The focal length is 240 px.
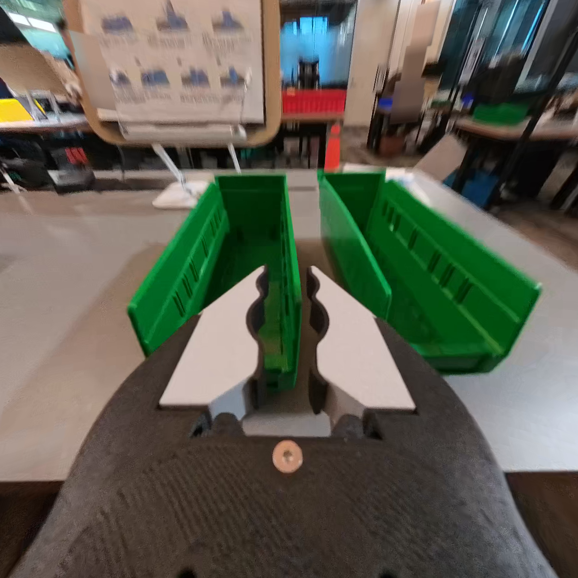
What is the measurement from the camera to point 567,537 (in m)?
0.28

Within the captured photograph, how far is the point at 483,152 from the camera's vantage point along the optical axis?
79.76 inches

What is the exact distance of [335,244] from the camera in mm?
298

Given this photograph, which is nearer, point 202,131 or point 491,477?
point 491,477

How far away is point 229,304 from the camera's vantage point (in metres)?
0.10

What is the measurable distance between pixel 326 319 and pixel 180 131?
47.5cm

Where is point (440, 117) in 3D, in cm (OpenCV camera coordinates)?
(229.6, -259.8, 368.1)

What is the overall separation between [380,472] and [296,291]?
112 mm

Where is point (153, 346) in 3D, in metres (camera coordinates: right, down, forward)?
(-0.090, 0.038, 0.162)

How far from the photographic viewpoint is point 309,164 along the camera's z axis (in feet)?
11.34

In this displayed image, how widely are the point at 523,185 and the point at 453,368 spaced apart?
3448 millimetres

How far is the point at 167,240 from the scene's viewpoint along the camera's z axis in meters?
0.41

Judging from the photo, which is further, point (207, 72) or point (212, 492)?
point (207, 72)

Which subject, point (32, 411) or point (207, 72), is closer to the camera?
point (32, 411)

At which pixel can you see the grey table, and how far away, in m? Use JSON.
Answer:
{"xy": [78, 281], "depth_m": 0.327}

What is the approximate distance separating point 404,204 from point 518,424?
0.803 ft

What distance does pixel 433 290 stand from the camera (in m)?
0.25

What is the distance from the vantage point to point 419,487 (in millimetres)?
46
